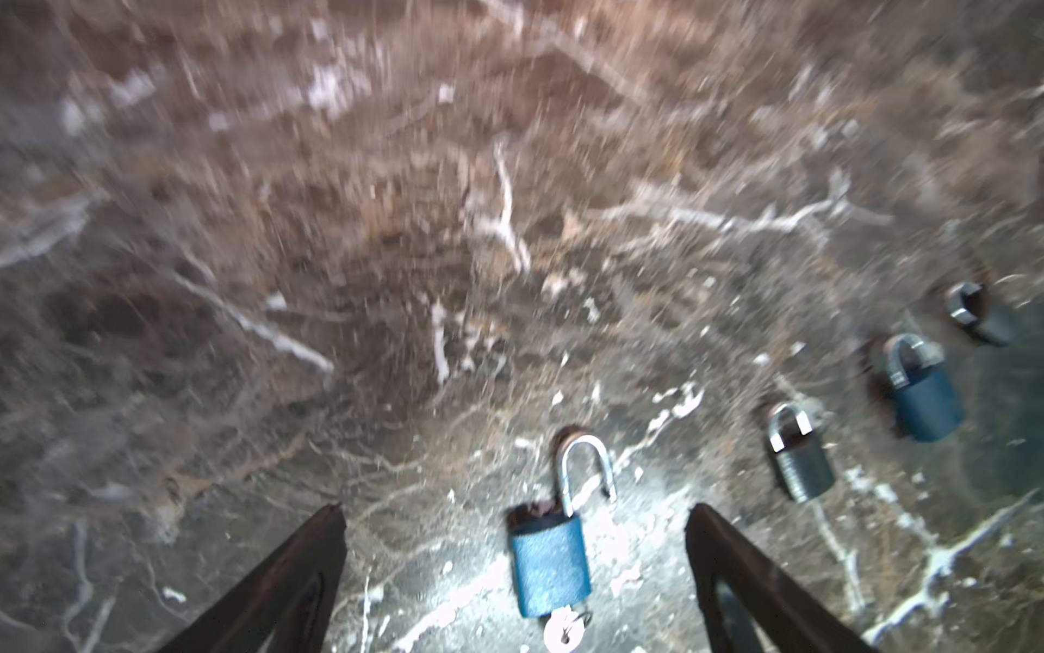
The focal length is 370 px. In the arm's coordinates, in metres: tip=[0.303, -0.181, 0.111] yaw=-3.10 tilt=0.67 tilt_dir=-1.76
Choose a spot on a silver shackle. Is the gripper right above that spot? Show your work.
Silver shackle: at (582, 438)
Spot straight below the gripper: (473, 458)
Error right in the picture ≈ 0.057 m
Error up in the picture ≈ 0.009 m
Picture right, in the arm's axes = (cos(yaw), sin(yaw)) = (cos(-3.10), sin(-3.10)) = (-0.999, -0.042)
Picture up, in the arm's axes = (-sin(yaw), cos(yaw)) = (0.042, -0.999)
Move = error right × picture right + error up × picture up = 0.057 × (-0.999, -0.042) + 0.009 × (0.042, -0.999) = (-0.057, -0.011) m
Target = tip + move = (0.303, -0.181) + (-0.057, -0.011) = (0.246, -0.192) m
Length of the move = √((-0.057)² + (-0.011)²) = 0.058 m
Lined up (within 0.02 m)? 0.058 ≥ 0.02, so no
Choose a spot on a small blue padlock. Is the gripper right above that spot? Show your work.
Small blue padlock: at (552, 574)
Spot straight below the gripper: (473, 458)
Error right in the picture ≈ 0.037 m
Error up in the picture ≈ -0.049 m
Picture right, in the arm's axes = (cos(yaw), sin(yaw)) = (cos(-3.10), sin(-3.10)) = (-0.999, -0.042)
Picture up, in the arm's axes = (-sin(yaw), cos(yaw)) = (0.042, -0.999)
Move = error right × picture right + error up × picture up = 0.037 × (-0.999, -0.042) + (-0.049) × (0.042, -0.999) = (-0.039, 0.047) m
Target = tip + move = (0.303, -0.181) + (-0.039, 0.047) = (0.264, -0.134) m
Length of the move = √((-0.039)² + 0.047²) = 0.061 m
Lined up (within 0.02 m)? 0.061 ≥ 0.02, so no
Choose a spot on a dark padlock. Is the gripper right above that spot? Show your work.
Dark padlock: at (930, 409)
Spot straight below the gripper: (473, 458)
Error right in the picture ≈ 0.279 m
Error up in the picture ≈ 0.019 m
Picture right, in the arm's axes = (cos(yaw), sin(yaw)) = (cos(-3.10), sin(-3.10)) = (-0.999, -0.042)
Picture up, in the arm's axes = (-sin(yaw), cos(yaw)) = (0.042, -0.999)
Move = error right × picture right + error up × picture up = 0.279 × (-0.999, -0.042) + 0.019 × (0.042, -0.999) = (-0.278, -0.031) m
Target = tip + move = (0.303, -0.181) + (-0.278, -0.031) = (0.025, -0.212) m
Length of the move = √((-0.278)² + (-0.031)²) = 0.280 m
Lined up (within 0.02 m)? 0.280 ≥ 0.02, so no
